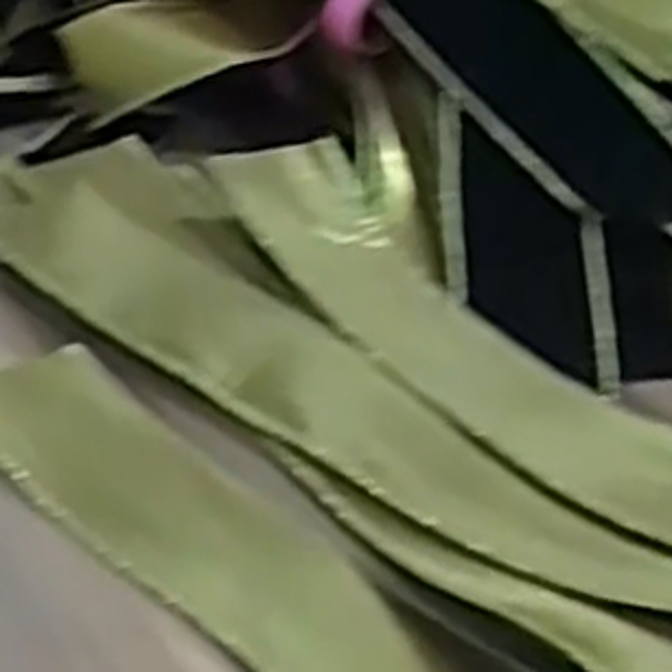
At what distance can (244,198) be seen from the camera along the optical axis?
676 millimetres

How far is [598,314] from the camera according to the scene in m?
0.592

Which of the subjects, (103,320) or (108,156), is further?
(108,156)

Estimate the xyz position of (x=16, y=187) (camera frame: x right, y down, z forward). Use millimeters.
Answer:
(-150, -70, 710)

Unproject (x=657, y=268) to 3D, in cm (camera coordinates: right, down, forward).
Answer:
(13.3, -2.8, 61.6)

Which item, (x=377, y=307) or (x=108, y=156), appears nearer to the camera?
(x=377, y=307)

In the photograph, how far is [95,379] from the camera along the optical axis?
56.6 cm

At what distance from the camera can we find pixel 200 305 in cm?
58.9

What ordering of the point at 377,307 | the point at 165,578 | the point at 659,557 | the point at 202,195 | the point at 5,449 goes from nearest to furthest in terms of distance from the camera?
the point at 659,557, the point at 165,578, the point at 5,449, the point at 377,307, the point at 202,195

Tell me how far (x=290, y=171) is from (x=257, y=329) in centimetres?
12.1

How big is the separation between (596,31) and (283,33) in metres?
0.186

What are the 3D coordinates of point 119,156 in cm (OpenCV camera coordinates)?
(-10.4, -8.6, 72.4)

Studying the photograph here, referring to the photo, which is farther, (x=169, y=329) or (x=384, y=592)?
(x=169, y=329)

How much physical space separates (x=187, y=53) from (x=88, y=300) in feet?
0.874

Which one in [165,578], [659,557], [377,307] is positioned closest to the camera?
[659,557]

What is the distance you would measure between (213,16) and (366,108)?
0.522 feet

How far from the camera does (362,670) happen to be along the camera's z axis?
42.8 centimetres

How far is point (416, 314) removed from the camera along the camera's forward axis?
0.613m

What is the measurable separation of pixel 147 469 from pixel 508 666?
0.165 meters

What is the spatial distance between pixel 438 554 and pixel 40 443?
0.532 feet

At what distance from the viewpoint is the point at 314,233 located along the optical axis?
658 mm

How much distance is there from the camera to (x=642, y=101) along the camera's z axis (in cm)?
63.1

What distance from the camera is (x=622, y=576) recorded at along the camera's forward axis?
425mm
